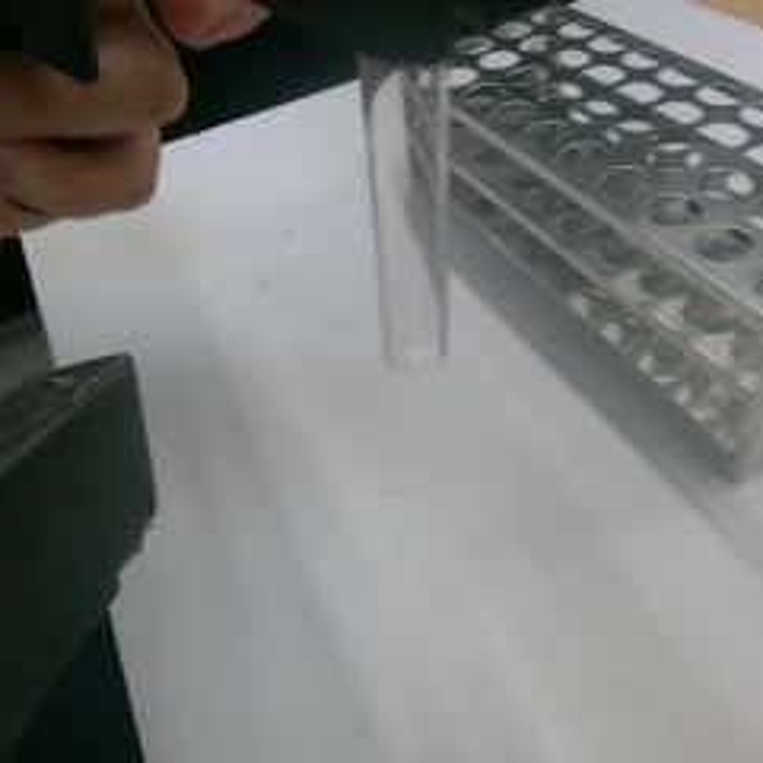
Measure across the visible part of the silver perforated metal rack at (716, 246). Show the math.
Real size ≈ 13.8 cm
Edges: (612, 405), (753, 88)
Size in pixels = √((753 − 612)² + (405 − 88)²) = 347 px
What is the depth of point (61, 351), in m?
0.335
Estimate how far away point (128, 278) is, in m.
0.367
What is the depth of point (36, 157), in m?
0.164
